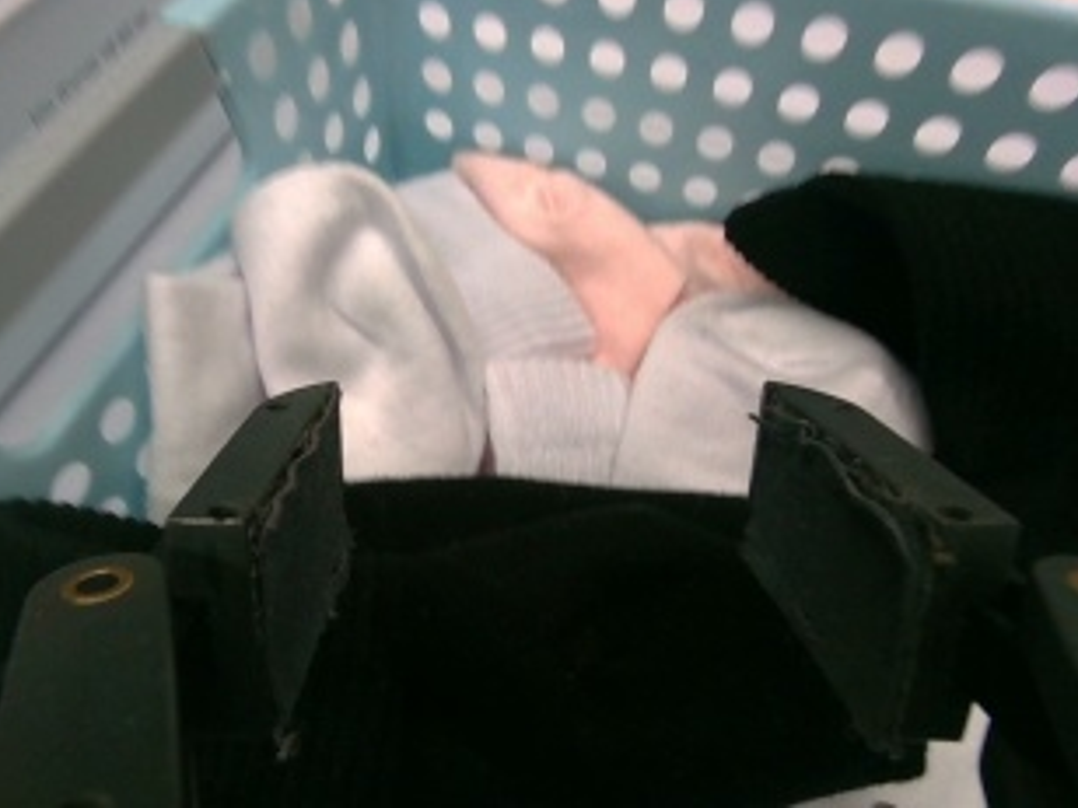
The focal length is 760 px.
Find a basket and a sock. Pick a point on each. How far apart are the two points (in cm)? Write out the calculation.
Basket: pixel (701, 82), depth ~ 17.5 cm
Sock: pixel (362, 323), depth ~ 15.4 cm
Offset in the image plane ~ 9.5 cm
Depth offset = 17.5 - 15.4 = 2.1 cm
Straight-line distance = sqrt(offset in the image plane**2 + depth offset**2) = sqrt(9.5**2 + 2.1**2) = 9.7 cm
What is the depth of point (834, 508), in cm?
8.2
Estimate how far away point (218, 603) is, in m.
0.069
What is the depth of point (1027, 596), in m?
0.064
